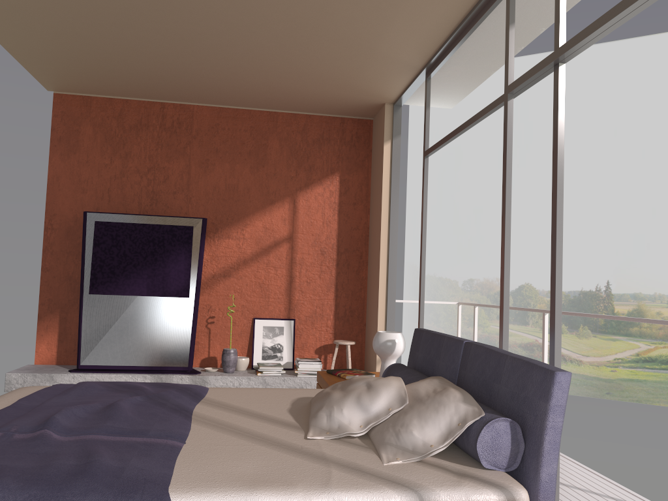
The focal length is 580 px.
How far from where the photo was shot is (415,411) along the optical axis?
91.3 inches

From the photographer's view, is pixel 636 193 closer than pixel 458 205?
Yes

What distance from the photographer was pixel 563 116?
2.92 metres

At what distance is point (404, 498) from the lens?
1806 millimetres

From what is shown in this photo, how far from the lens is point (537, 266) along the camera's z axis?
2153cm

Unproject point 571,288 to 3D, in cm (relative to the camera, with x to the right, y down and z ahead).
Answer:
(855, 135, 2087)

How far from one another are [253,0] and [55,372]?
3.93m

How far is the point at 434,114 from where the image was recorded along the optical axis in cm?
2409

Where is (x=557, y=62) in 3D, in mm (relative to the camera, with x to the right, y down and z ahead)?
(1134, -952, 2935)

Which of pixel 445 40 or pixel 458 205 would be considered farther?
pixel 458 205

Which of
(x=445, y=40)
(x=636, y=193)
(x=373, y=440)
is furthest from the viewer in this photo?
(x=636, y=193)

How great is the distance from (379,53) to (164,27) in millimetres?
1739

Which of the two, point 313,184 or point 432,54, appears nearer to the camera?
point 432,54

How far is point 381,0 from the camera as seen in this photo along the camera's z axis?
396cm

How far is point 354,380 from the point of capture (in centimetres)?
276

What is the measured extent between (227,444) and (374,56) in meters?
3.66

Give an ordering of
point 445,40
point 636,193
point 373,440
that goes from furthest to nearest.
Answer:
point 636,193, point 445,40, point 373,440

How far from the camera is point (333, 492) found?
1789 mm

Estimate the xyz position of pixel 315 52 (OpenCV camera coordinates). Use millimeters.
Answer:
(-157, -1667, 4872)

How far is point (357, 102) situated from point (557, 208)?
3.62 metres

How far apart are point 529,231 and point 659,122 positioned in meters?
5.62

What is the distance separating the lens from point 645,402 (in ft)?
63.7

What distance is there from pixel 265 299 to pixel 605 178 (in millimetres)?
17853
